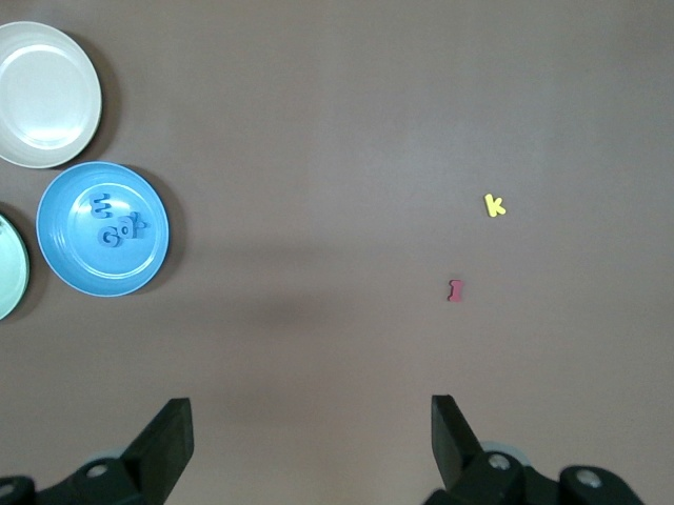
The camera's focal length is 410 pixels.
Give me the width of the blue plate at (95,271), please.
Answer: Approximately 0.197m.
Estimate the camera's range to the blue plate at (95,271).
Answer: Approximately 0.616m.
